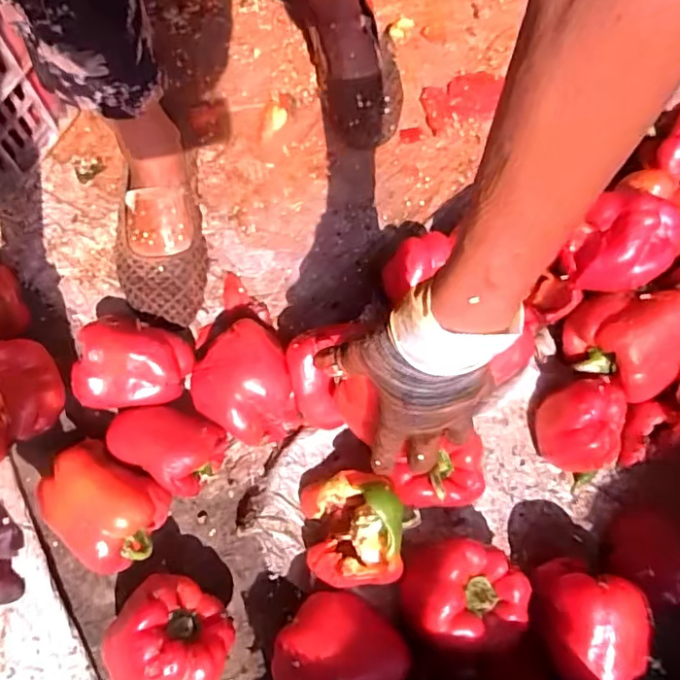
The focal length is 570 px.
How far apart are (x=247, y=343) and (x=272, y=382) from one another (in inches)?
1.71

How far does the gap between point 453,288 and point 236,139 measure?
1.427 ft

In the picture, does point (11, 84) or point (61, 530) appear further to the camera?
point (11, 84)

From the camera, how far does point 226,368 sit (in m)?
0.52

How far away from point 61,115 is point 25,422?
37.1cm

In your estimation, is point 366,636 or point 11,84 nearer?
point 366,636

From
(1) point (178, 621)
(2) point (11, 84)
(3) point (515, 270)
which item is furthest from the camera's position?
(2) point (11, 84)

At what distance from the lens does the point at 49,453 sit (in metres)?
0.54

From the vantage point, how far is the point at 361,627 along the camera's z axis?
1.507 feet

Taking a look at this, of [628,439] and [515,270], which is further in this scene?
[628,439]

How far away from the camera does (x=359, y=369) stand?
39.6 cm

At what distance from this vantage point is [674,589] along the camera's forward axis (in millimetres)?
510

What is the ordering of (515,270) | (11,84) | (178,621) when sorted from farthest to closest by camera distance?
(11,84)
(178,621)
(515,270)

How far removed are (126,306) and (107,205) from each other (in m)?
0.13

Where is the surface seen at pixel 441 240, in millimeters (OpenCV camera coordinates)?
(97, -97, 569)

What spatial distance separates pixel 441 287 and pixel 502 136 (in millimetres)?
89

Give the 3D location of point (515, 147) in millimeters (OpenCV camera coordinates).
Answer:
(76, -85, 261)

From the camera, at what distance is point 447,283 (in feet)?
1.06

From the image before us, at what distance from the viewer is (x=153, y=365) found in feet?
1.65

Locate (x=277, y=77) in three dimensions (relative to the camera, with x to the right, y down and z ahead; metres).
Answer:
(-0.078, -0.319, 0.694)

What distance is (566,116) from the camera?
23.9 centimetres

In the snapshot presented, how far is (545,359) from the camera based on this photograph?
593mm

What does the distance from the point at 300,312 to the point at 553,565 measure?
32.8 cm
